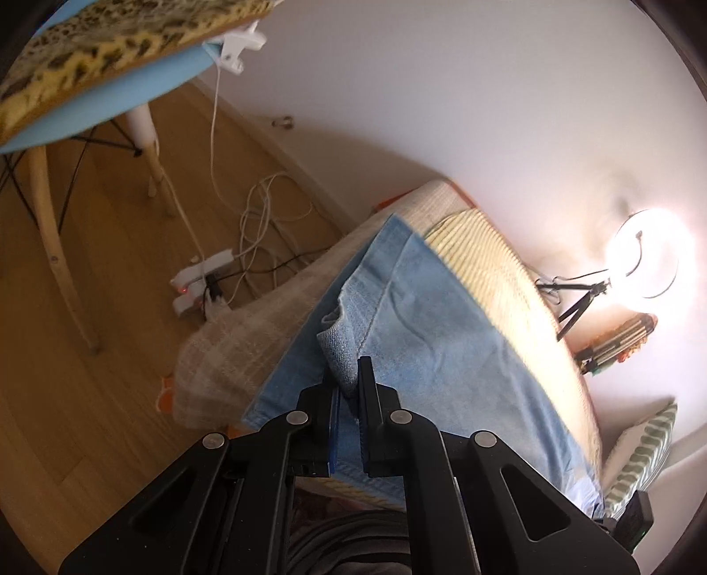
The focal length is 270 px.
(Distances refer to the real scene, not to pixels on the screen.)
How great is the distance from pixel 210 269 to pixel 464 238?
1.460ft

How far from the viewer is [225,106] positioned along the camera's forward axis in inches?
30.55

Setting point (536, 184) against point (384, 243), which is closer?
point (384, 243)

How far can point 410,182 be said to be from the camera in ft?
2.179

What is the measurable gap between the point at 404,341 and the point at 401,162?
0.589 metres

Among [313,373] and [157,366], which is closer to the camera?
[313,373]

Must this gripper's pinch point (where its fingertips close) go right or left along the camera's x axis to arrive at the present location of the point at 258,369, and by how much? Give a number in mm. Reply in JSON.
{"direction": "left", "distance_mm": 54}

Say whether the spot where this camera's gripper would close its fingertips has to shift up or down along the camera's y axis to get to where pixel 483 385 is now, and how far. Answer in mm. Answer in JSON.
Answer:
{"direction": "down", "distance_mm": 57}

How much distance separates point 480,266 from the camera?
0.378 metres

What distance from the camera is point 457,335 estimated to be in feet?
0.796

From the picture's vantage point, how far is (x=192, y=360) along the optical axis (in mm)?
149

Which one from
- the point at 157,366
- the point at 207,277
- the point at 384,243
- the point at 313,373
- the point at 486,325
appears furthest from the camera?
the point at 207,277

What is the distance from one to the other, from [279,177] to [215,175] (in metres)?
0.208

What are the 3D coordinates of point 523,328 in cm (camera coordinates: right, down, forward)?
(28.9, 5.9, 38.3)

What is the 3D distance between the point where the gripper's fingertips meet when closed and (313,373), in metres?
0.035

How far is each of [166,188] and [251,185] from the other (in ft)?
0.973

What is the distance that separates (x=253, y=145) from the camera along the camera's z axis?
2.548ft

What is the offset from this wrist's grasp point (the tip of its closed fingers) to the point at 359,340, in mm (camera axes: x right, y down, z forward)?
(6, -4, 46)

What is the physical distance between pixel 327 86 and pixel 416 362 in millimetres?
764

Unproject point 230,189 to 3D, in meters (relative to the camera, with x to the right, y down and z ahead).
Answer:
(-0.321, -0.278, 0.645)

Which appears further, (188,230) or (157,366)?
(188,230)

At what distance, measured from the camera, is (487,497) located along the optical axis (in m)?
0.045

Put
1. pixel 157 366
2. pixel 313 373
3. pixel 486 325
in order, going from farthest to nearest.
pixel 157 366
pixel 486 325
pixel 313 373

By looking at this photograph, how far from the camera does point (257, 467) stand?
0.181 ft

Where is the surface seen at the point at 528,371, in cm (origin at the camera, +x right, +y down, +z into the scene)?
(24.8, 10.9, 30.7)

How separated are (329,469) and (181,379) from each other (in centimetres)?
14.2

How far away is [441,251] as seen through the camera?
32.3cm
